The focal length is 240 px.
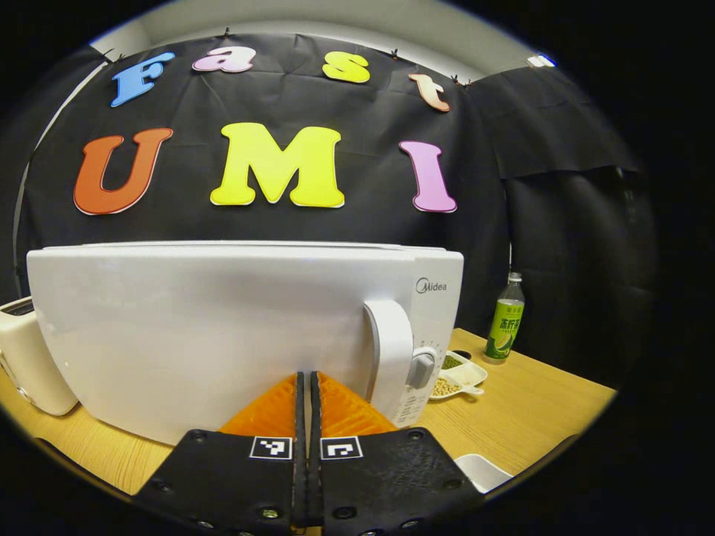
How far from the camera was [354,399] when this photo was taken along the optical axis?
10.8 cm

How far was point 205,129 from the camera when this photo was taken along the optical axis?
42.7cm

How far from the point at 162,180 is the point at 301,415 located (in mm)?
613

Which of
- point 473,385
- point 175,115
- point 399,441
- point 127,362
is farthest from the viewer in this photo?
point 175,115

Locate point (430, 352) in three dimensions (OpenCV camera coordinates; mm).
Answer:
(62, 76, 177)

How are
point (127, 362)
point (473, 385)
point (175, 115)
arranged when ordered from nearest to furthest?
point (127, 362), point (473, 385), point (175, 115)

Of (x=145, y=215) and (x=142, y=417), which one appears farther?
(x=145, y=215)

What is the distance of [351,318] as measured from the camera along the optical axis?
143 mm

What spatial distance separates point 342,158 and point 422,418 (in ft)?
2.207

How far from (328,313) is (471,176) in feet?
2.803

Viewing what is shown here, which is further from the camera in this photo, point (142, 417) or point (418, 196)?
point (418, 196)

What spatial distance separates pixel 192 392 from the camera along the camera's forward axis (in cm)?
11.0

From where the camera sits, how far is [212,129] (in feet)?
1.430

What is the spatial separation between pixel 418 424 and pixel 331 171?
0.634 metres

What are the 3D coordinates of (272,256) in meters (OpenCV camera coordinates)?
(-0.046, -0.007, 0.122)

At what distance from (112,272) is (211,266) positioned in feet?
0.231

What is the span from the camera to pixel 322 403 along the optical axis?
0.333 ft

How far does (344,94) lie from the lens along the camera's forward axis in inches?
23.44

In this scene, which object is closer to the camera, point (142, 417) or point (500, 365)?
point (142, 417)

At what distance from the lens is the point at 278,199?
0.530 m

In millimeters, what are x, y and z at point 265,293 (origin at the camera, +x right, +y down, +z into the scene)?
(-50, 16, 123)

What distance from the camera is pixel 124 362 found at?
0.088m

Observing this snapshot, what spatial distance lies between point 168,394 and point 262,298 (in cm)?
11.2
